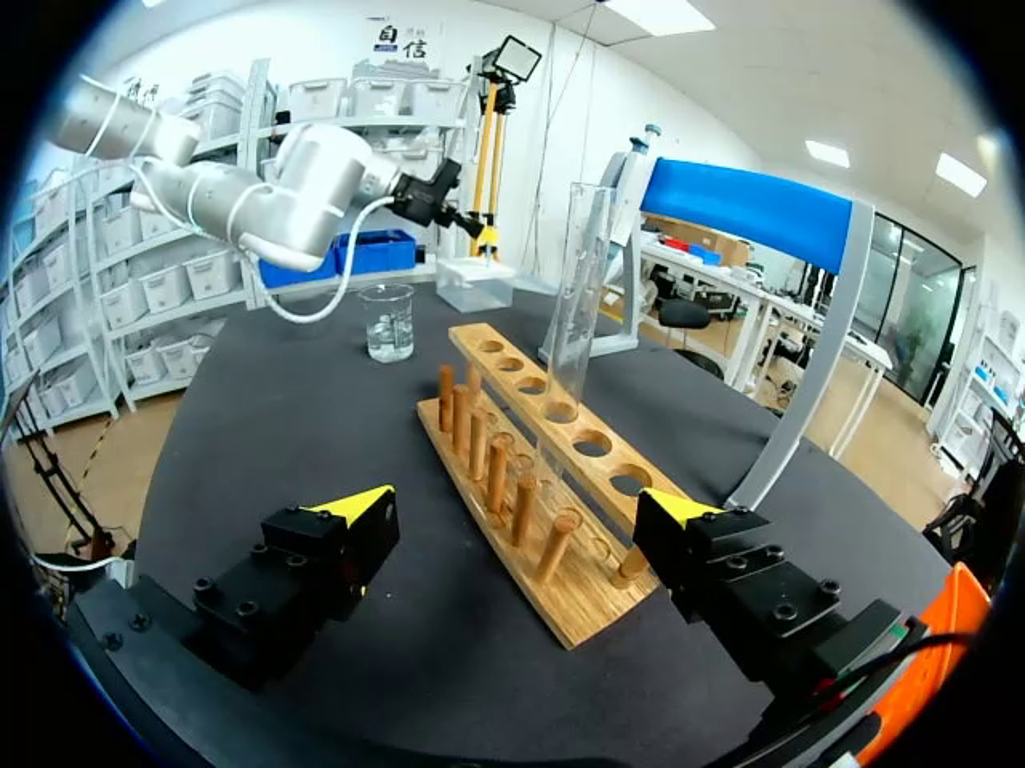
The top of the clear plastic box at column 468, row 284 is 0.07 m above the table.
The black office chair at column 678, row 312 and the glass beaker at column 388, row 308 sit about 1.42 m from each other.
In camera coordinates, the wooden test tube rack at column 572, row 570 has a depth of 0.17 m.
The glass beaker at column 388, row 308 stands 0.08 m high.
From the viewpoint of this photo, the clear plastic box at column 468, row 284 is 0.52 m away.
